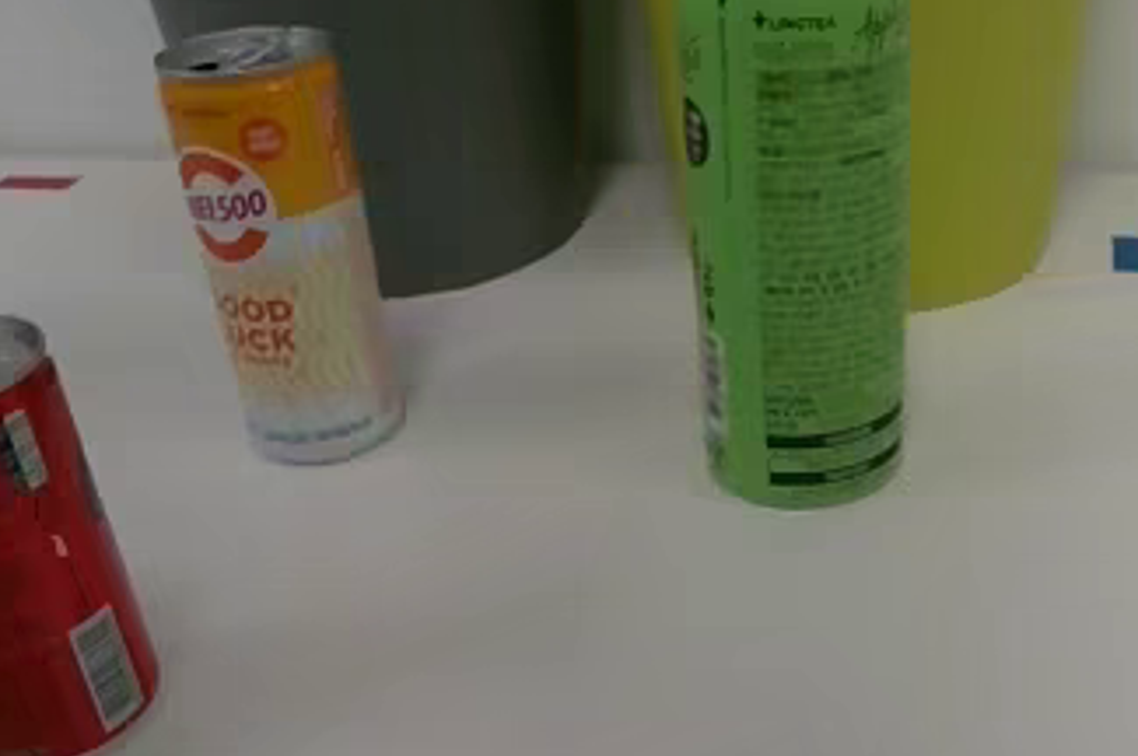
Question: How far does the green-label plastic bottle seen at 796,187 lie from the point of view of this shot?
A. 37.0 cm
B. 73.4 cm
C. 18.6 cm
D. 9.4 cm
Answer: A.

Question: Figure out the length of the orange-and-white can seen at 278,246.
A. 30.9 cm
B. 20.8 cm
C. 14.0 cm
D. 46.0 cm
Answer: C.

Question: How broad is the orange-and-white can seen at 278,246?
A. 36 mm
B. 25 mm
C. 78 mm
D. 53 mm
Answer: D.

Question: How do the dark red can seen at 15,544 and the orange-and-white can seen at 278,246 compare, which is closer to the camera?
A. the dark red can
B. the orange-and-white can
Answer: A.

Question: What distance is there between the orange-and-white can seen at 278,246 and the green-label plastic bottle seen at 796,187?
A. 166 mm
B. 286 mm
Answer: A.

